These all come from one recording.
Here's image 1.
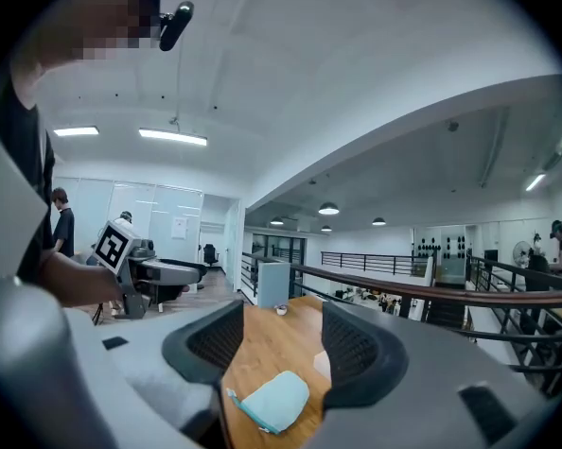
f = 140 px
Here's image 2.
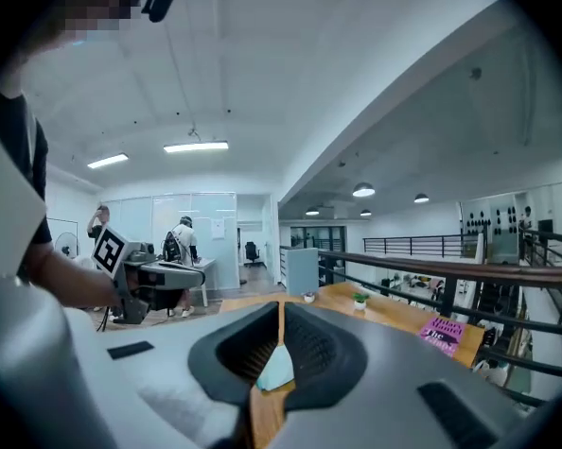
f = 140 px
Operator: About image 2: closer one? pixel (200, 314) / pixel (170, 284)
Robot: It's pixel (170, 284).
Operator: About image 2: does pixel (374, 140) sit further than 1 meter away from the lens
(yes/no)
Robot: yes
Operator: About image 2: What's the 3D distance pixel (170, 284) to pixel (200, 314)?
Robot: Around 2.42 meters, point to point.
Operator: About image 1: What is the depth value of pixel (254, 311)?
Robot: Maybe 0.86 meters.
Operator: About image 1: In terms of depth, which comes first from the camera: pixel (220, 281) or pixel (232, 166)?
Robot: The nearer one is pixel (232, 166).
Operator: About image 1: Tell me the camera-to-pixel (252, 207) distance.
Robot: About 3.45 meters from the camera.
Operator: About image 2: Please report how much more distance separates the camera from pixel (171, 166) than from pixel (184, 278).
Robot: Pixel (171, 166) is farther by 2.81 meters.
